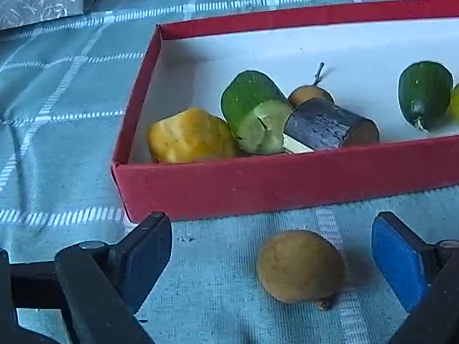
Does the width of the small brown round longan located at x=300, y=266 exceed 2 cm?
yes
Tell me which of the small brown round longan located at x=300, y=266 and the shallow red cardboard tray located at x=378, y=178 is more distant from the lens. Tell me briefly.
Looks like the shallow red cardboard tray.
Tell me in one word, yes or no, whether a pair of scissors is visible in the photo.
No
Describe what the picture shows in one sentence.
Two dark gripper fingers are on either side of a round brown fruit on a blue cloth with white stripes, and behind it a shallow tray with red sides and a white inside holds yellow, green, brown and dark purple pieces of produce.
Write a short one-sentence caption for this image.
A gripper reaches toward a round brown fruit on a blue cloth beside a red-edged tray of produce.
